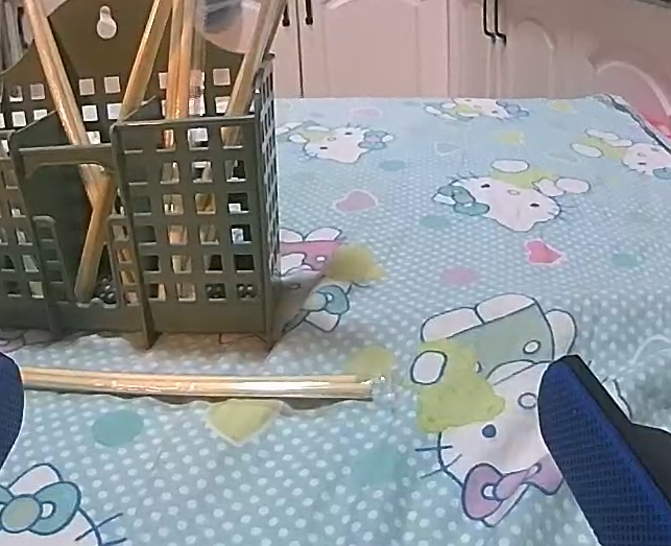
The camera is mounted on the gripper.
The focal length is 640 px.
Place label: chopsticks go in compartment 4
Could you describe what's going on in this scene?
A slotted grey-green holder with wooden sticks in it stands on a table covered by a light blue, dotted cartoon cat tablecloth. A wrapped bundle of sticks lies in front of it, between two dark blue gripper fingers. Pale cabinets with dark handles are in the background.
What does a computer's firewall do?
Filters network traffic
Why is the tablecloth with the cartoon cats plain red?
The tablecloth isn't plain red; it's light blue with white dots.
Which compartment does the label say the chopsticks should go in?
Compartment 4
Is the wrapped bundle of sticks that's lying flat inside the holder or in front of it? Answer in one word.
Front
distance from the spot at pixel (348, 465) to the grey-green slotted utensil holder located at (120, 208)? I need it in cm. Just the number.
14.9
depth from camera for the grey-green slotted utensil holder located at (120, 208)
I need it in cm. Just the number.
27.6
